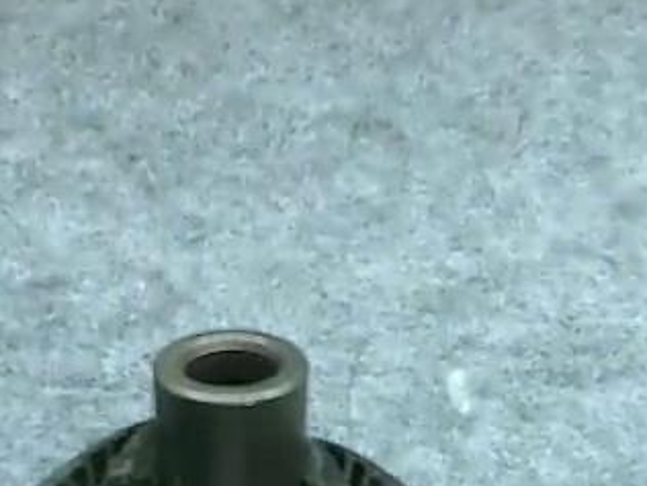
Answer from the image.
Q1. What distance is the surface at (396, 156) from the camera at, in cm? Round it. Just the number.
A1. 21

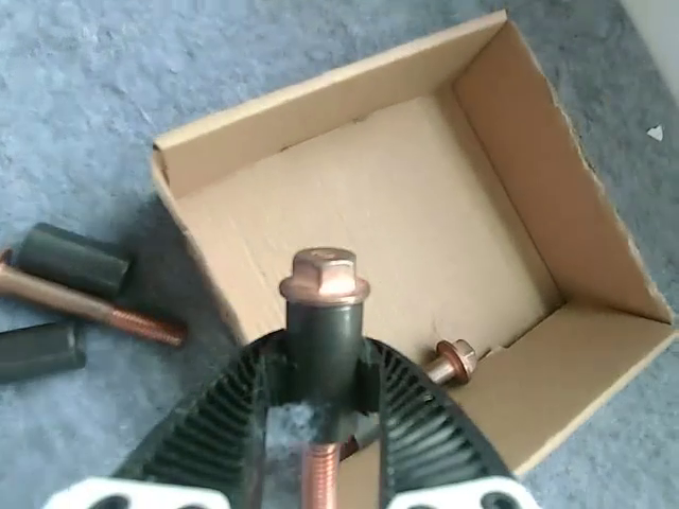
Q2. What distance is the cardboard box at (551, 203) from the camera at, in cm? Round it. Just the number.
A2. 22

